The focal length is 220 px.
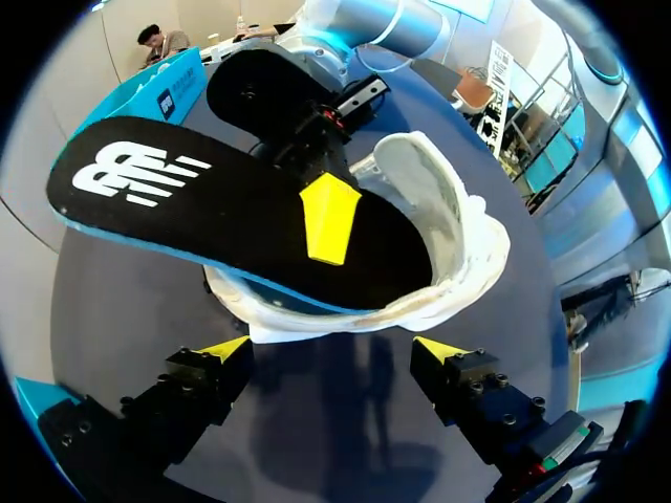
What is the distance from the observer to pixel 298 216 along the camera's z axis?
0.326 feet

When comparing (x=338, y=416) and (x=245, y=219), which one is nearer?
(x=245, y=219)

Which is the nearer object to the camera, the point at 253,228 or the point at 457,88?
the point at 253,228

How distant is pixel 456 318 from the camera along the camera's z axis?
207 millimetres

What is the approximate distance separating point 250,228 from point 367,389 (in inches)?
6.88

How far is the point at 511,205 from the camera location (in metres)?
0.284

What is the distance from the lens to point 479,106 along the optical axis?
109.9 cm

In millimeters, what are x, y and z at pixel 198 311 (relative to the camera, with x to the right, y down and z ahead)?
(-138, 56, 192)

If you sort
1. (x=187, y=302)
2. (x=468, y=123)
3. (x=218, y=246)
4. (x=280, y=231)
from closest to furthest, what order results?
(x=218, y=246) → (x=280, y=231) → (x=187, y=302) → (x=468, y=123)

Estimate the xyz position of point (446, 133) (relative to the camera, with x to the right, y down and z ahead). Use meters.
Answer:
(0.221, -0.242, 0.345)

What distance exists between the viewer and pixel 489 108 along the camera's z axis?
125.9 cm

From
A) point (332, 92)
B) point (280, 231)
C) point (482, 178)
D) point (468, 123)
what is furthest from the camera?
point (468, 123)

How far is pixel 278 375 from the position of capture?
0.578ft

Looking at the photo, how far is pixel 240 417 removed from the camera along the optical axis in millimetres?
154

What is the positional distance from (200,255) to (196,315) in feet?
0.555

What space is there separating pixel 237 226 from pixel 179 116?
46.0cm

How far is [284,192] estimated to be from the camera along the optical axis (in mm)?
99

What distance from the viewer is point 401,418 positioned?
6.46 inches

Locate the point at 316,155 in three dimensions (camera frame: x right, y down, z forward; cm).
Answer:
(-0.9, -5.5, 11.2)

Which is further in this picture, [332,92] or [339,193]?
[332,92]

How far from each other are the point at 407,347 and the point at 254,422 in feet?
0.540

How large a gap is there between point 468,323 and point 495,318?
4.6cm
